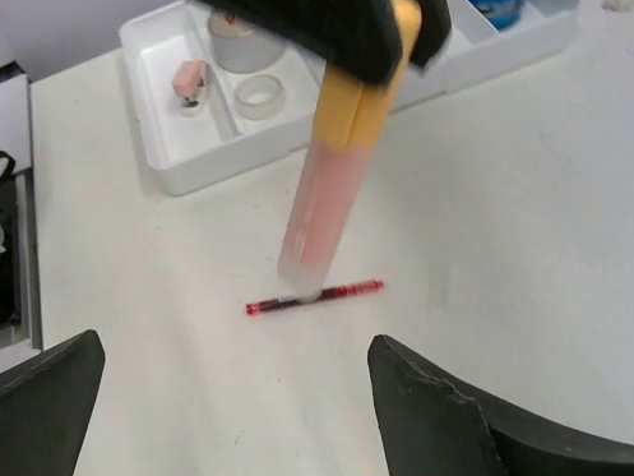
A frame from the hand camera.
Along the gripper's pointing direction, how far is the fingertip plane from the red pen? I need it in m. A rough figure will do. Around 0.18 meters.
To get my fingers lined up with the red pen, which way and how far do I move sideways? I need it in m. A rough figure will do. Right: 0.10 meters.
